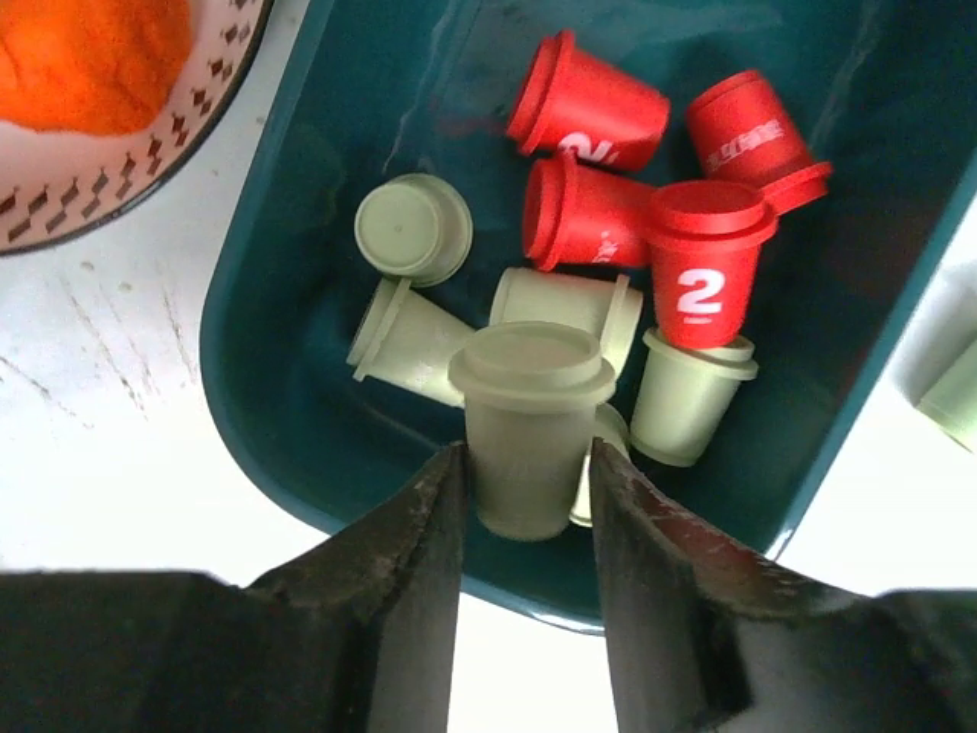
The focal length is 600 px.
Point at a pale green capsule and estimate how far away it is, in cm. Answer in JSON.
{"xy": [530, 422], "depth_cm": 11.5}
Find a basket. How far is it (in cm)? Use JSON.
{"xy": [275, 307], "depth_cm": 17.2}
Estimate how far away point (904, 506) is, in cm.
22.1
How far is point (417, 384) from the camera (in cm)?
18.7
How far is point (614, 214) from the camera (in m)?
0.175
